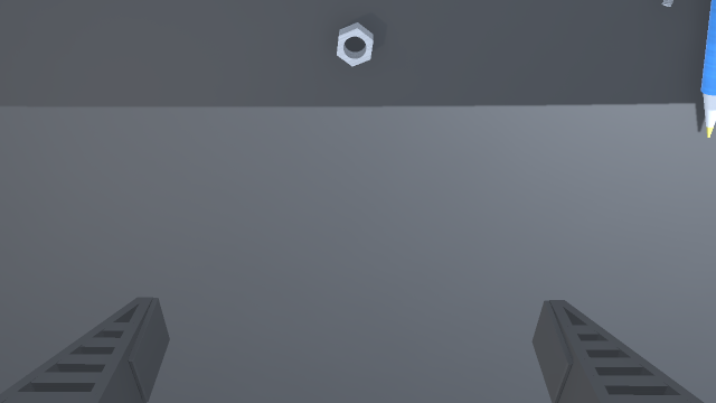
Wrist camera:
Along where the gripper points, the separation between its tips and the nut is twenty-one centimetres.
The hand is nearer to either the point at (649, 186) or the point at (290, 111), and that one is the point at (290, 111).
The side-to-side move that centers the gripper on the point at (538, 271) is fourteen centimetres right.
